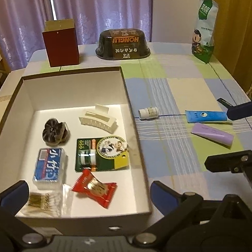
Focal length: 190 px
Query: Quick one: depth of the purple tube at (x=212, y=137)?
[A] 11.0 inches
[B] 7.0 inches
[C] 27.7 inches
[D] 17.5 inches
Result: D
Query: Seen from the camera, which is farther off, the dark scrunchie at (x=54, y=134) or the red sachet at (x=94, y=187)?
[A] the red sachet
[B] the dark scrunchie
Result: B
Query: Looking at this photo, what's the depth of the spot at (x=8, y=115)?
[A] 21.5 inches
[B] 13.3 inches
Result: B
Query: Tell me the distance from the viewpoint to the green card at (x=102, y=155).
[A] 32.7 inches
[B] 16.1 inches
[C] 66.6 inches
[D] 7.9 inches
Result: B
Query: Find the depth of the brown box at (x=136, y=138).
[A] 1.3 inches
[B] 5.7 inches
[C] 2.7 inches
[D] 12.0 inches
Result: D
